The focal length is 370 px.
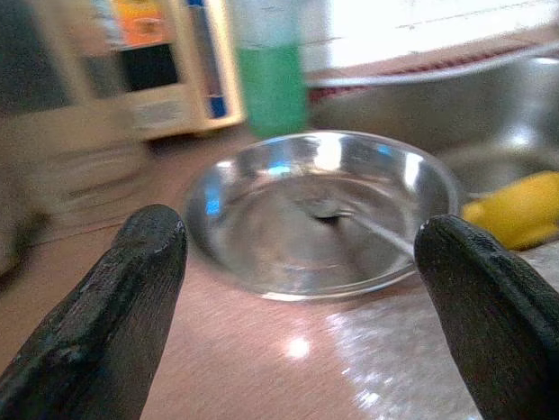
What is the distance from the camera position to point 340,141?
26.6 centimetres

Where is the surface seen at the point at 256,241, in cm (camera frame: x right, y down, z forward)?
(-1.4, 1.9, 22.6)

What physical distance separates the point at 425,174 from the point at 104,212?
0.740 feet

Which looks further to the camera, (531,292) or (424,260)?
(424,260)

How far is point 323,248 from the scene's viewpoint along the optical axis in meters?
0.222

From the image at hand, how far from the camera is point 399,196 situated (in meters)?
0.239

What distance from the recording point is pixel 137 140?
0.979ft

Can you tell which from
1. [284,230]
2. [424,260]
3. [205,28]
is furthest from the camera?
[205,28]

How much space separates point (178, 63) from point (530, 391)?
303mm

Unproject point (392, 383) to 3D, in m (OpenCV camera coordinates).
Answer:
(0.042, 0.065, 0.135)

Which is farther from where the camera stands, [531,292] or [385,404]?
[385,404]

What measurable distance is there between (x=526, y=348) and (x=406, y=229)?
0.527 feet

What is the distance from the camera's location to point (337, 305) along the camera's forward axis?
6.83 inches

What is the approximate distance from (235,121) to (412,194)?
17.8 centimetres

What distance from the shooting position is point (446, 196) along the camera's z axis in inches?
7.96

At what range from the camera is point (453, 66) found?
486mm

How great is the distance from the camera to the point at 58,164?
0.263 meters

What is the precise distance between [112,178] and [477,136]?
0.516 meters

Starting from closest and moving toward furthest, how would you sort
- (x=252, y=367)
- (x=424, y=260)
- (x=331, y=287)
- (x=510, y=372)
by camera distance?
1. (x=510, y=372)
2. (x=424, y=260)
3. (x=252, y=367)
4. (x=331, y=287)

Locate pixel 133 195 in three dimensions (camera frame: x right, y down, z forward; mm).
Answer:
(-112, -11, 277)

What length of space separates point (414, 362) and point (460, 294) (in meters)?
0.074

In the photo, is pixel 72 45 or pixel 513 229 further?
pixel 513 229

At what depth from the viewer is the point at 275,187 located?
261 mm
